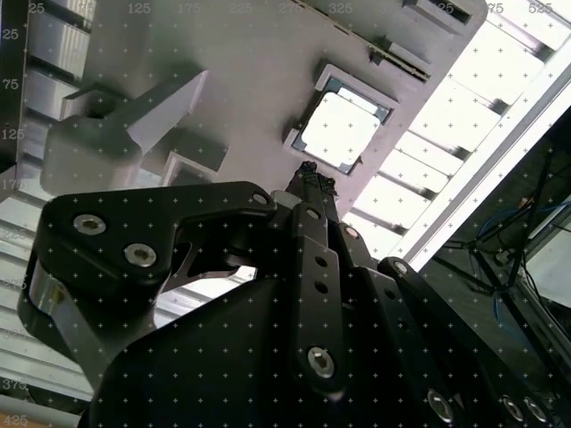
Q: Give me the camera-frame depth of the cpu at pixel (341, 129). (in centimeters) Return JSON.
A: {"result_cm": 23.9}
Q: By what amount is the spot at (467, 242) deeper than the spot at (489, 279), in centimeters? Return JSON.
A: {"result_cm": 16.0}
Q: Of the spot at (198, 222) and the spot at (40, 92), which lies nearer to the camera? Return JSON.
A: {"result": "spot at (198, 222)"}
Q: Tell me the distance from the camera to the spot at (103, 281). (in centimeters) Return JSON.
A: {"result_cm": 6.7}
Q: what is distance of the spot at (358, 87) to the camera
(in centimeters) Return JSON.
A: {"result_cm": 22.7}
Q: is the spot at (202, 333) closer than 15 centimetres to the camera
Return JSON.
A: {"result": true}
